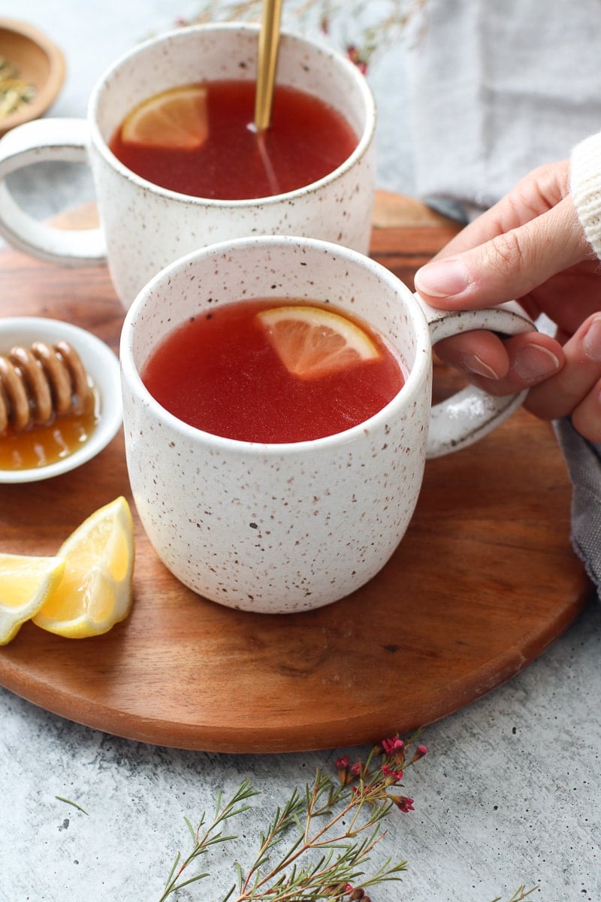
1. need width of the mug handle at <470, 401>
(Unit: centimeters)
3.3 centimeters
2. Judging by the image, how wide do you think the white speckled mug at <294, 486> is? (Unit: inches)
3.7 inches
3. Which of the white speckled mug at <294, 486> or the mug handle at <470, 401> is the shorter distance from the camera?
the white speckled mug
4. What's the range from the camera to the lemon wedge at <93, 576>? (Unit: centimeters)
46.3 centimeters
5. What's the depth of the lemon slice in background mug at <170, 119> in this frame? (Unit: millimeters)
544 millimeters
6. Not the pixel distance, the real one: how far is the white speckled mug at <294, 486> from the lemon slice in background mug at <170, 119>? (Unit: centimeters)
18.3 centimeters
